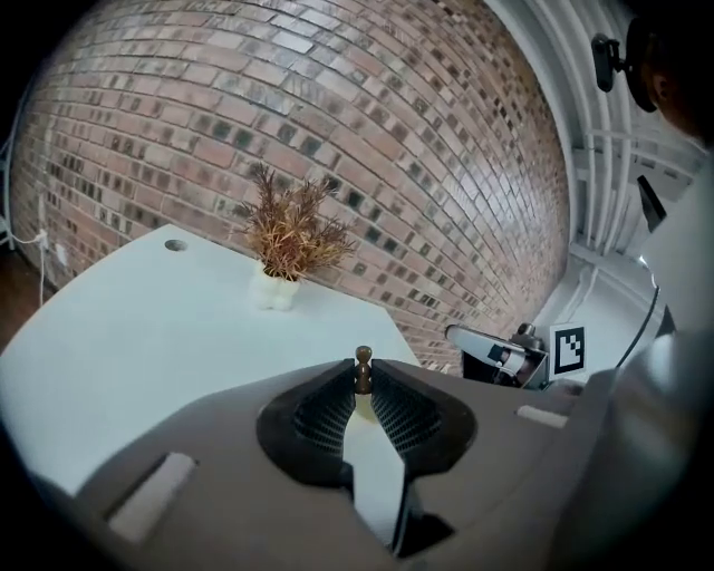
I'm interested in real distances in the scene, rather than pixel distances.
what is distance between the spot at column 362, row 163 and the spot at column 453, row 355
Roughly is fine.
About 1486mm, straight-line.
Give me the depth of the spot at column 262, row 196. Roughly is fine.
231mm or so.
Is the spot at column 374, row 233 less than 380mm from the camera? Reply YES or NO.
NO.
Which object, the spot at column 362, row 163 or the spot at column 247, row 183, has more distance to the camera?
The spot at column 362, row 163 lies farther out.
Find the depth of the spot at column 305, row 282. Roughly is fine.
The spot at column 305, row 282 sits about 509mm away.
Not the pixel distance, the real one: how far is the spot at column 262, row 196 from the spot at column 394, row 202? Roughly is fine.
That's roughly 381mm.
